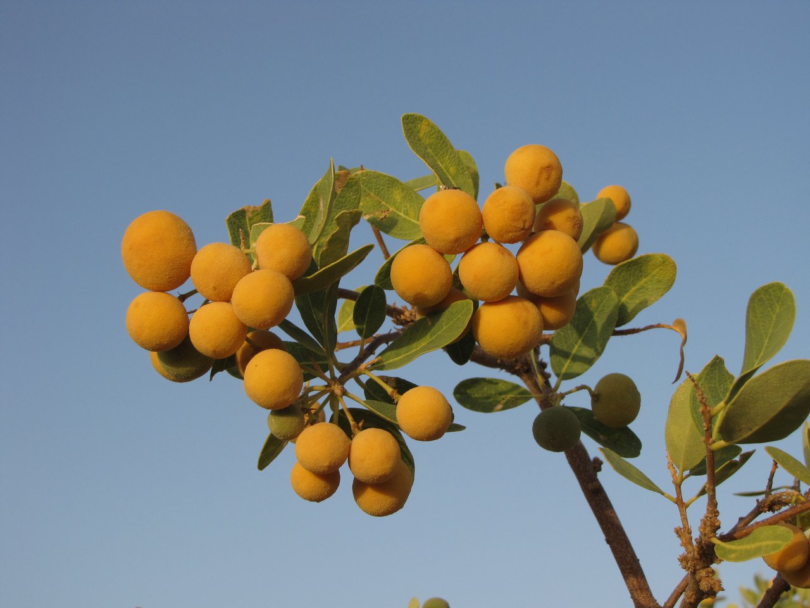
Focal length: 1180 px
At what distance from the camera does the ripe yellow fruit near x=158, y=251 appear?

~10.1 in

is the green fruit near x=616, y=400 more distant from the lens than the green leaf near x=426, y=335
Write 1 for yes and 0 for no.

1

Give me the depth of the point at x=140, y=316.

~9.9 in

